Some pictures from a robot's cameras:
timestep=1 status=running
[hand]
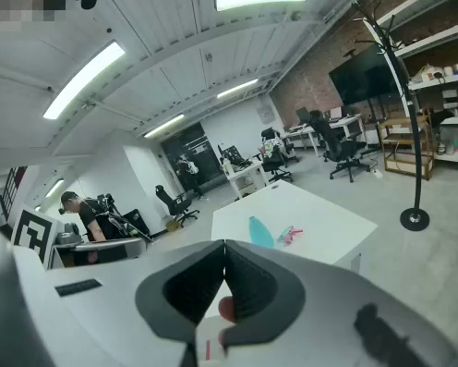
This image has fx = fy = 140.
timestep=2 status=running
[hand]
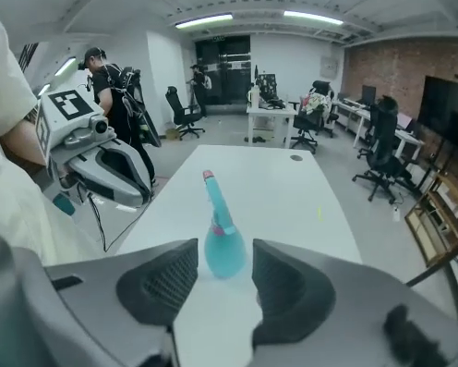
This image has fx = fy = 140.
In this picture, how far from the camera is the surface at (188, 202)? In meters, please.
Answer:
0.43
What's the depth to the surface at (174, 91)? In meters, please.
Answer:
2.47
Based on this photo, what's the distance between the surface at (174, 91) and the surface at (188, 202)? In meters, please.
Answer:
3.04
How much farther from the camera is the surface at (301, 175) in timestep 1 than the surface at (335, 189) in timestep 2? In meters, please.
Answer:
1.31
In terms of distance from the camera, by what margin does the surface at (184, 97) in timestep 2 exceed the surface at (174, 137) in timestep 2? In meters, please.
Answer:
0.47
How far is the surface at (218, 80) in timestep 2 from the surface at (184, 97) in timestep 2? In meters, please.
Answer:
1.48
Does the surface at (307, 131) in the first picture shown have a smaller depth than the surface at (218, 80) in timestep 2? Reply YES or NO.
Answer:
YES
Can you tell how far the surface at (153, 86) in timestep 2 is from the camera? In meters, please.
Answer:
2.27
